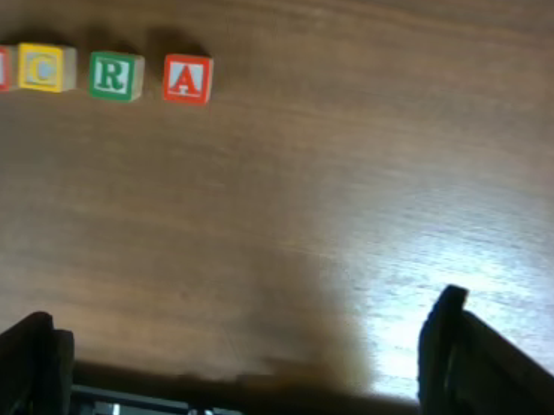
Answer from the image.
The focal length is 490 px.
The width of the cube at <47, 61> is 0.04 metres.
